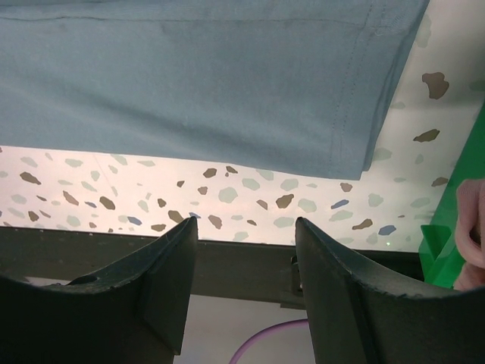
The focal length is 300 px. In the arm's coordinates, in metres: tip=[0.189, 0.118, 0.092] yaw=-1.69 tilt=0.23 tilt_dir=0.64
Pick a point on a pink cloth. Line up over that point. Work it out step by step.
Pink cloth: pixel (474, 228)
Spot straight below the gripper: (266, 133)
Gap right in the picture ≈ 0.099 m
Gap up in the picture ≈ 0.016 m (measured in the arm's xy plane; from this camera angle, the point appears below the landing spot)
Picture right, in the arm's axes = (cos(yaw), sin(yaw)) = (cos(-1.69), sin(-1.69)) = (-0.119, -0.993)
Picture up, in the arm's axes = (-sin(yaw), cos(yaw)) = (0.993, -0.119)
Move = gap right × picture right + gap up × picture up = 0.099 × (-0.119, -0.993) + 0.016 × (0.993, -0.119) = (0.004, -0.100) m
Goal = tip + move = (0.189, 0.118) + (0.004, -0.100) = (0.193, 0.018) m
Length of the move = √(0.004² + (-0.100)²) = 0.100 m
Lined up before moving (within 0.02 m)? 0.100 ≥ 0.02, so no
